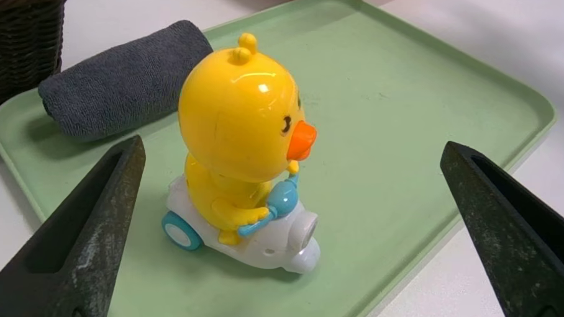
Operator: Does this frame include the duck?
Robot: yes
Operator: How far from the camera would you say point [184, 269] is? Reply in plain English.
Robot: 22 cm, roughly.
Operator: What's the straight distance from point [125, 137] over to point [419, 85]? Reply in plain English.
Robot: Somewhere around 25 cm.
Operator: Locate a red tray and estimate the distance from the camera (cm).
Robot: I don't see a red tray.
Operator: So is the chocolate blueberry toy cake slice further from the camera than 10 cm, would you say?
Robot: No chocolate blueberry toy cake slice in view, so I can't say.
